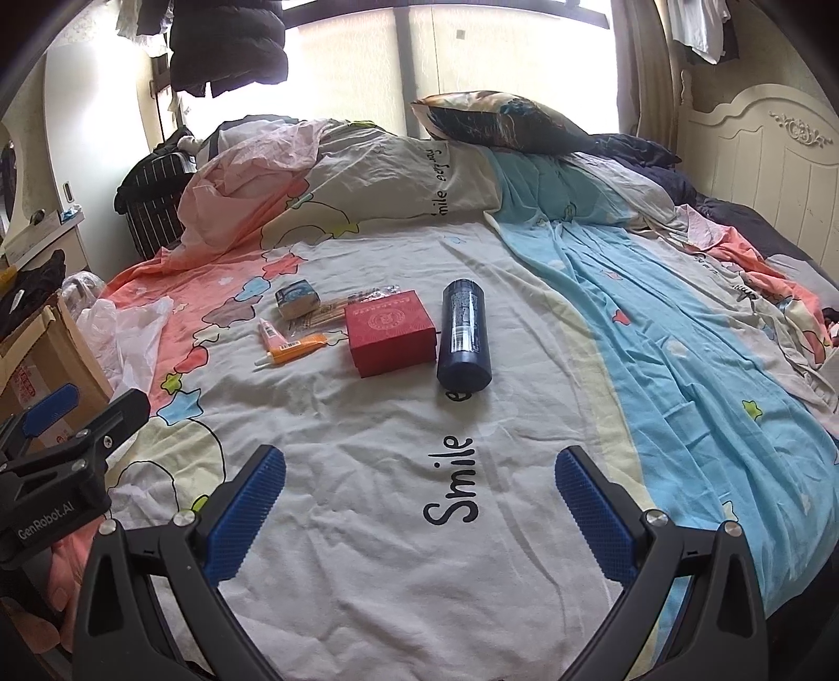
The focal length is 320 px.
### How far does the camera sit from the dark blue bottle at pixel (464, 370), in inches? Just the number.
9.4

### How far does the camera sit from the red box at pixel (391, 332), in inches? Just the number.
10.1

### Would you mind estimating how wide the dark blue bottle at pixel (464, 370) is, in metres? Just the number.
0.038

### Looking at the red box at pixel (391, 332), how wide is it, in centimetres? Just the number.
6.9

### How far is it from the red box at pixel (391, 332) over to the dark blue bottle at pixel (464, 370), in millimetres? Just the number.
66

